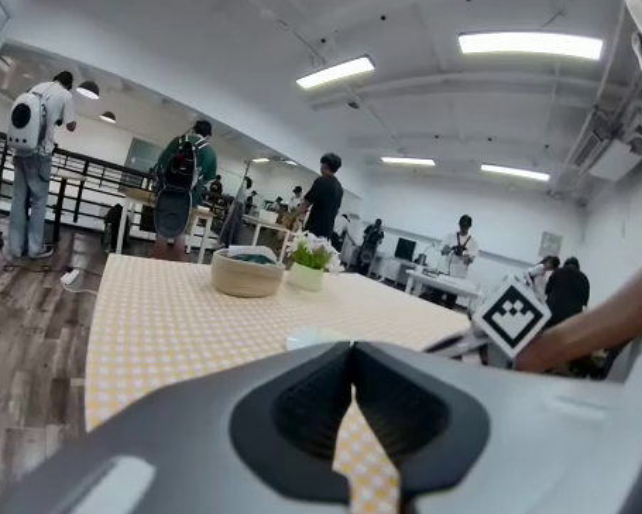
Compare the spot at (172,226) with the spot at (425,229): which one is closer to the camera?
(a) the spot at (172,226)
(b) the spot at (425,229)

(a)

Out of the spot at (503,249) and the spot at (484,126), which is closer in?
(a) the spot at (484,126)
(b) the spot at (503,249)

(a)

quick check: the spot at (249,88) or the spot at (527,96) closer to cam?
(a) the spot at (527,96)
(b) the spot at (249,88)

(a)

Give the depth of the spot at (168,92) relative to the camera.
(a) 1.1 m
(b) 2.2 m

(b)

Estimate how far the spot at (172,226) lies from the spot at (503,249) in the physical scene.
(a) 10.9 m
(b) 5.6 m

(b)

